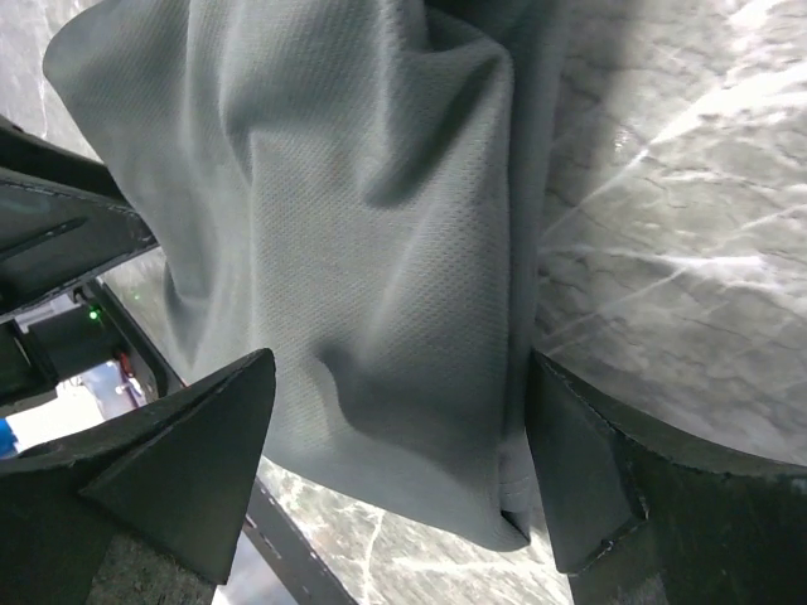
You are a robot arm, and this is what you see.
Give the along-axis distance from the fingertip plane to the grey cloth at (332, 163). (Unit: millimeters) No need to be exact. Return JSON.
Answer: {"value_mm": 32}
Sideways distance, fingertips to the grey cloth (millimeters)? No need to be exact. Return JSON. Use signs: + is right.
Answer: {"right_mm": -17}
